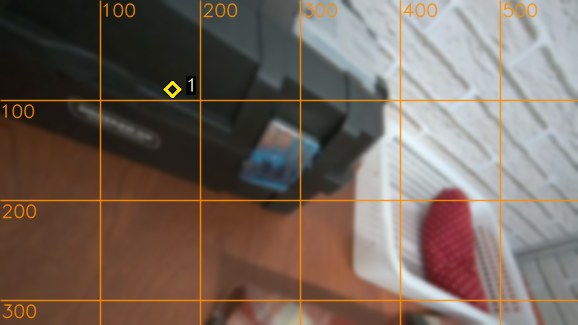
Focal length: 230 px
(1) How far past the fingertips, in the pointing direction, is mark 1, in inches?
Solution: 4.1 inches
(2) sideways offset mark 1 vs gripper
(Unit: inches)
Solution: Left 3.9 inches
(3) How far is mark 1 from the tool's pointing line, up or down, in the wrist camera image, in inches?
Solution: Up 3.0 inches
